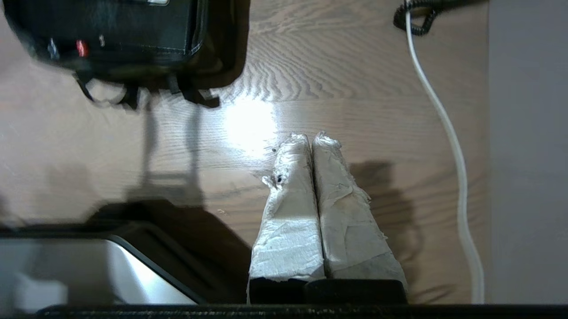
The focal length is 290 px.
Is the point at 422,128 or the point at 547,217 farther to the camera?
the point at 422,128

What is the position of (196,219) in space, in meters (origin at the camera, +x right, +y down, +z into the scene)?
(-0.182, 0.115, 0.590)

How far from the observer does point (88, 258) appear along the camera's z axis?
0.344 metres

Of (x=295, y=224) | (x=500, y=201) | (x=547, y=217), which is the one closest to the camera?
(x=295, y=224)

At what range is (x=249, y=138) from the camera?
57.3cm

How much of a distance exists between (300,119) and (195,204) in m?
0.275

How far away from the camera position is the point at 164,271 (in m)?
0.344

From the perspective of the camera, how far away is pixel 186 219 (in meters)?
0.591

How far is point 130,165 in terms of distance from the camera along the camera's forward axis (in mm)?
590

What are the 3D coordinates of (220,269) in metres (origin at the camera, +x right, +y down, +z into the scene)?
(-0.132, 0.218, 0.586)

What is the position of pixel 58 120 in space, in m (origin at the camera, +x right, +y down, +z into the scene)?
(-0.472, -0.090, 0.592)

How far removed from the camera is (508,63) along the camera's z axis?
0.474 metres

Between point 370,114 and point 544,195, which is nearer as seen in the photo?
point 544,195

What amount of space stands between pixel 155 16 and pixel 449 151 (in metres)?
0.555

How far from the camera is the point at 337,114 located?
55.7cm

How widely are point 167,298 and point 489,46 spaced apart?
66.4cm

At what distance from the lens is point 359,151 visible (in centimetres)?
55.5

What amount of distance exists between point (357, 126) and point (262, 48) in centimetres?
24.2

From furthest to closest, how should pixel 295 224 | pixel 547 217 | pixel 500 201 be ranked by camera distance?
pixel 500 201, pixel 547 217, pixel 295 224

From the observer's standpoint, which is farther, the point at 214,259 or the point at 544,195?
the point at 214,259

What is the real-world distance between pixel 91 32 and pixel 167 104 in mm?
179

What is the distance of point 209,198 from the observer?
0.585 m

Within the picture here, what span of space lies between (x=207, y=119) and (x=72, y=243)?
31.3 cm
